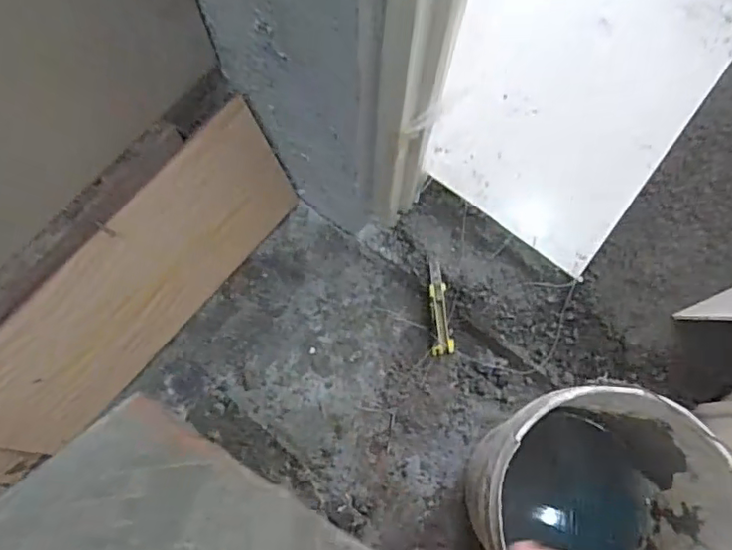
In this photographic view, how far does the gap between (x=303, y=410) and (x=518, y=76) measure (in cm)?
71.2

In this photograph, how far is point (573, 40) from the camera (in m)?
1.056

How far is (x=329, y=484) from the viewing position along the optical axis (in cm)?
96.2

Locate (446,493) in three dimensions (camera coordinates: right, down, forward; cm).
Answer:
(13.6, 36.8, 96.7)

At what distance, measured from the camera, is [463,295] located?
3.322 ft

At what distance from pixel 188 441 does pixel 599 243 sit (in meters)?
0.766

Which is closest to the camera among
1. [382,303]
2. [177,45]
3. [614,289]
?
[177,45]

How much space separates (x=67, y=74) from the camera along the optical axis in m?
0.656

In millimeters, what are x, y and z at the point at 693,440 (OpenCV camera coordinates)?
(417, 210, 731)

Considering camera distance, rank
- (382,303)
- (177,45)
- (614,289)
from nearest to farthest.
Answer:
(177,45) → (614,289) → (382,303)

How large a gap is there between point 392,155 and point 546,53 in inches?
18.57

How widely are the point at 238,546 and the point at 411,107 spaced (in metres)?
0.490

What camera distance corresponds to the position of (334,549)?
436 millimetres

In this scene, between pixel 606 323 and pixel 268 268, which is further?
pixel 268 268

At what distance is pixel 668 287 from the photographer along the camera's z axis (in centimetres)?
96.1

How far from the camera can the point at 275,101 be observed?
78.5 cm

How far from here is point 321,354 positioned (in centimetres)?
103.4

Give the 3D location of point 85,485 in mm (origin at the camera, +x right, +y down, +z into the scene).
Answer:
(-228, 171, 468)

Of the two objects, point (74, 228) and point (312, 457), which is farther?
point (312, 457)

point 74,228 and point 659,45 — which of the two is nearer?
point 74,228

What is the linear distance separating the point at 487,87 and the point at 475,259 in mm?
312

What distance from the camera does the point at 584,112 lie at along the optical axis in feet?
3.407

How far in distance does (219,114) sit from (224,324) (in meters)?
0.389
